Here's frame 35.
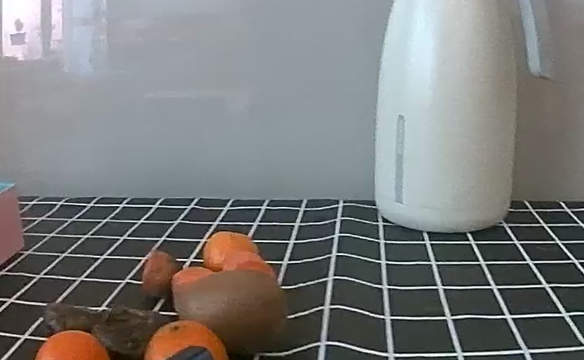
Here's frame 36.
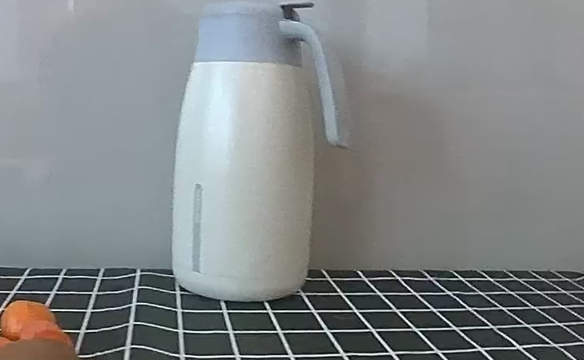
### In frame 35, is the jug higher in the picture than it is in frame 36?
yes

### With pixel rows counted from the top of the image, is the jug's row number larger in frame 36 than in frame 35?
yes

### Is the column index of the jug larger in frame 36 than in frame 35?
no

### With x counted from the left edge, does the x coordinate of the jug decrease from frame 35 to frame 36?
yes

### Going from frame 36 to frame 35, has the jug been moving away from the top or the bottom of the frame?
the bottom

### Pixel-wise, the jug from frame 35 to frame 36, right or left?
left

